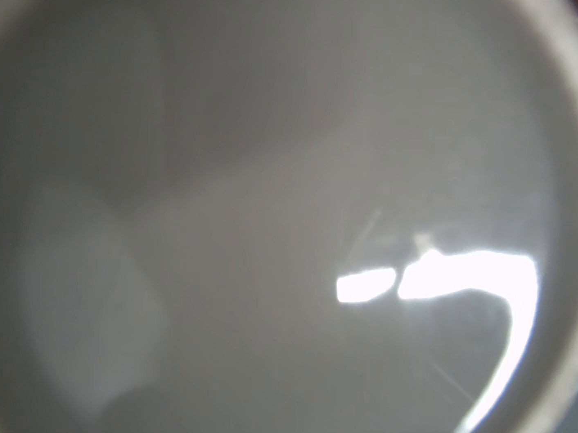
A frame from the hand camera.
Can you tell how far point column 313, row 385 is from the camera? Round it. about 3 inches
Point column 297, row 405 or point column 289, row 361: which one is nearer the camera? point column 297, row 405
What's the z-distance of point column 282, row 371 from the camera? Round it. about 3 inches
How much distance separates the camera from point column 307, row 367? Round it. about 4 inches
